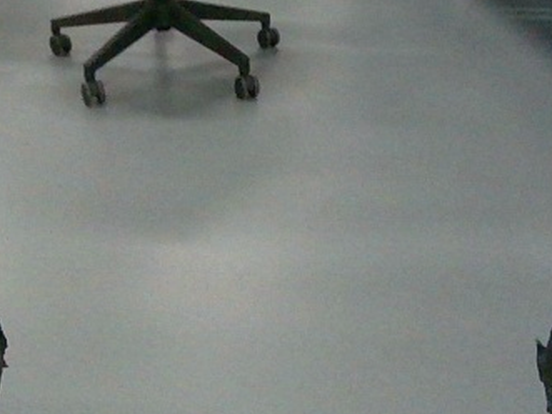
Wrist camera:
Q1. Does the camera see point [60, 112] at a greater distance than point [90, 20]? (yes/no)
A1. No

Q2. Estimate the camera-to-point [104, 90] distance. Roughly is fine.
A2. Approximately 1.5 m

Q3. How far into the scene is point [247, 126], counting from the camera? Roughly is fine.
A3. Approximately 1.5 m

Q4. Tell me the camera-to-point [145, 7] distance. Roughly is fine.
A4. Approximately 1.7 m

